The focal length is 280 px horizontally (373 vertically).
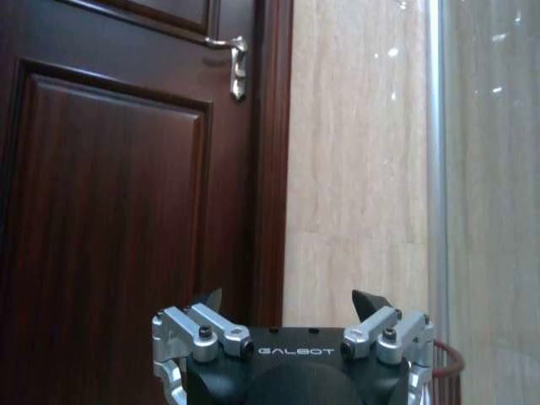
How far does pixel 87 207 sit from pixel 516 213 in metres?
1.370

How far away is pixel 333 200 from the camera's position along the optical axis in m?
0.764

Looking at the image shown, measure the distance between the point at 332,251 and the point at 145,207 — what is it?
50.2cm

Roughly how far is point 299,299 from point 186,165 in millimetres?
401

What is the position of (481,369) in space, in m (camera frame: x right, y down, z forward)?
(0.652, 0.387, 0.855)

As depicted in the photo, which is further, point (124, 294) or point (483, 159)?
point (483, 159)

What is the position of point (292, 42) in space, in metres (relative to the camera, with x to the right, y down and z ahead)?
(0.052, -0.339, 0.761)

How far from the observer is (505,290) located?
92.8 centimetres

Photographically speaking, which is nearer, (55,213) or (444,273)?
(55,213)

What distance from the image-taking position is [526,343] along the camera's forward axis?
938 mm

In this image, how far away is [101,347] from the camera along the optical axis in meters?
0.655

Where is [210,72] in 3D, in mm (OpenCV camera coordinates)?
(-181, -284, 784)

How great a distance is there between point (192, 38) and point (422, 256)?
83.7 centimetres

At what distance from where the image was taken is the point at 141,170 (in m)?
0.706

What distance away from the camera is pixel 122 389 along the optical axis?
26.04 inches

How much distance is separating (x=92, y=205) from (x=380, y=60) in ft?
2.873

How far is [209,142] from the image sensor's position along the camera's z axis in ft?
2.522

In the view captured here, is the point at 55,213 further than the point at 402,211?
No

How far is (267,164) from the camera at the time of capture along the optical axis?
0.703 meters

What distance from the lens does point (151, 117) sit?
0.725 metres

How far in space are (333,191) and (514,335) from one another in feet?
2.478
